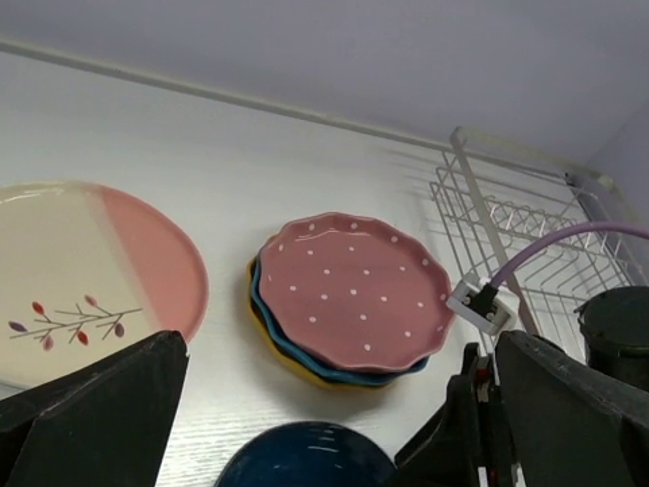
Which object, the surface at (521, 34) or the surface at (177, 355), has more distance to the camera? surface at (521, 34)
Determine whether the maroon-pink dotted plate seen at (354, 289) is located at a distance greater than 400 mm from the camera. Yes.
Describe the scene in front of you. A white surface holds a stack of wavy-edged plates, with a pink polka-dot one on top of a blue one and a yellow one. To the left is a cream and pink plate decorated with a sprig, and a dark blue glossy dish sits at the bottom of the view. A white wire rack stands on the right, and your black gripper fingers and a purple cable are also in view.
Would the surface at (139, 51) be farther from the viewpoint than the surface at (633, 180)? No.
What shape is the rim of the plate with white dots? It is roundish with a wavy, scalloped edge.
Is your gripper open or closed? It is open.
